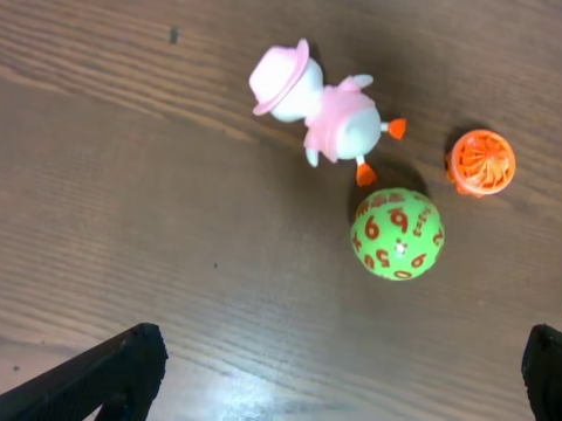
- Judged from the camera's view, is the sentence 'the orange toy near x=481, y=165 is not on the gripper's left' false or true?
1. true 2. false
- 1
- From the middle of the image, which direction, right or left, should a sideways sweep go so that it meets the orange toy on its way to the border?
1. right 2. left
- 1
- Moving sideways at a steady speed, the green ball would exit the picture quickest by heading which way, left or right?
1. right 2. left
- 1
